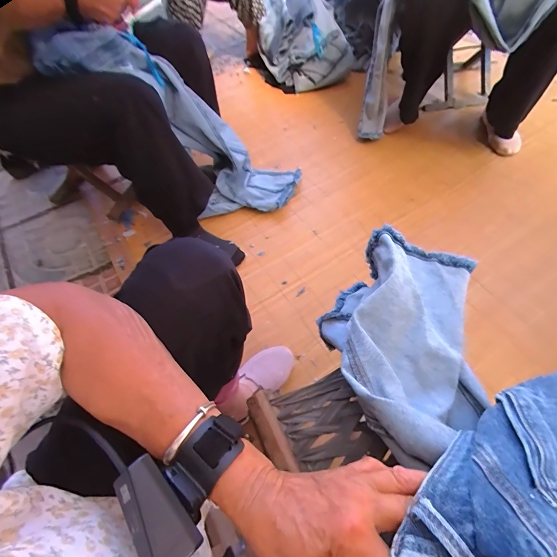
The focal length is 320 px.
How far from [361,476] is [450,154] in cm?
118.3

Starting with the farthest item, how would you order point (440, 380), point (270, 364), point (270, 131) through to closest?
1. point (270, 131)
2. point (270, 364)
3. point (440, 380)

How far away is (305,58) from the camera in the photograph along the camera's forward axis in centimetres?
148.3

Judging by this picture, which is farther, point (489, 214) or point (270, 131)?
point (270, 131)

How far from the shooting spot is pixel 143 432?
0.807 feet

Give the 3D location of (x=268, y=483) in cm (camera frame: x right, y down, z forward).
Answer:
(-0.7, 14.8, 23.0)

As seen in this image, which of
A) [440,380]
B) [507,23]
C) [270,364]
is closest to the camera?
[440,380]

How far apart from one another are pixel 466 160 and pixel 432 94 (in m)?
0.409

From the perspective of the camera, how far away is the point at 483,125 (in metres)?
1.187

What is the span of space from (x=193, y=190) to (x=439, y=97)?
107.6cm

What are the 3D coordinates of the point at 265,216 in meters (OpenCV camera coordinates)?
(-0.042, -0.199, 1.026)

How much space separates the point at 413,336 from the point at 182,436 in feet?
0.882

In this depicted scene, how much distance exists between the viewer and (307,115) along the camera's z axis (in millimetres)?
1416

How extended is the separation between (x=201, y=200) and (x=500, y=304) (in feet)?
3.556

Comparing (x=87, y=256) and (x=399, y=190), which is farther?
(x=87, y=256)

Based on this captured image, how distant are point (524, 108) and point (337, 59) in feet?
2.608

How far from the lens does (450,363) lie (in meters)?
0.365

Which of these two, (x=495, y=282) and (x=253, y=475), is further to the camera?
(x=495, y=282)

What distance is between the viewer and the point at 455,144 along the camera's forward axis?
45.46 inches

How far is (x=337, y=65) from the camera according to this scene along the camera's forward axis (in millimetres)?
1421

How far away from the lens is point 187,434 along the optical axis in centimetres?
23.8

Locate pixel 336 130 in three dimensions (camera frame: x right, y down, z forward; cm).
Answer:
(23.9, -61.3, 131.2)

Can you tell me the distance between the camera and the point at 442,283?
421 mm
